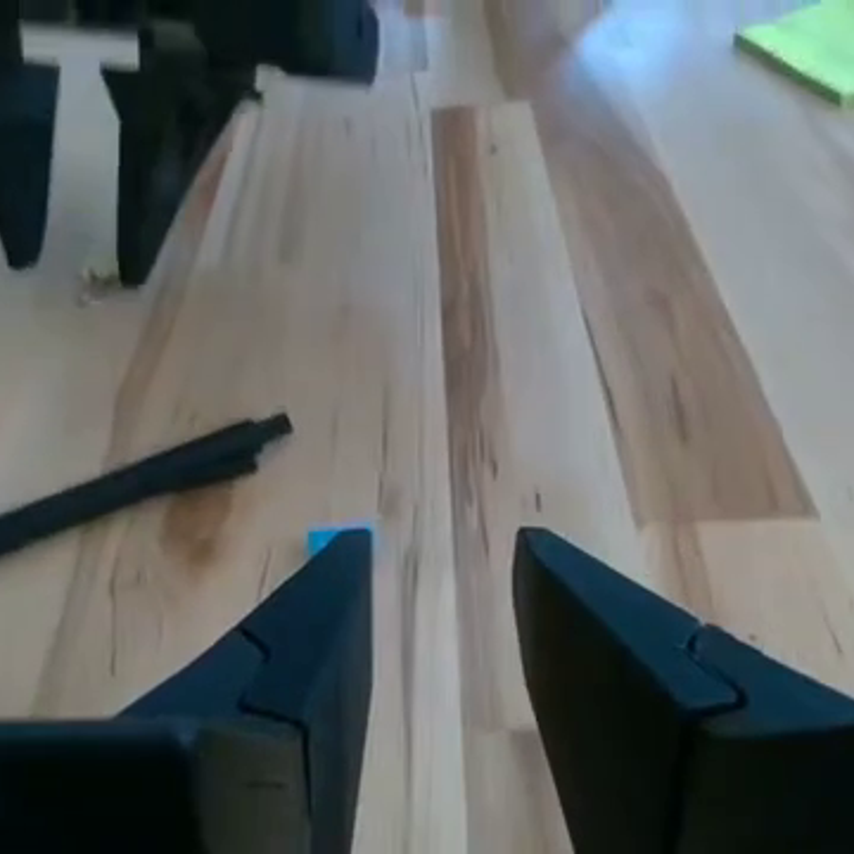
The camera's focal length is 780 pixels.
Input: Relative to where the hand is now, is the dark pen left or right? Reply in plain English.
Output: Pretty sure it's left.
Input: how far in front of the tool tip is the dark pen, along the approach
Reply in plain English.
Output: Roughly 0.077 m.
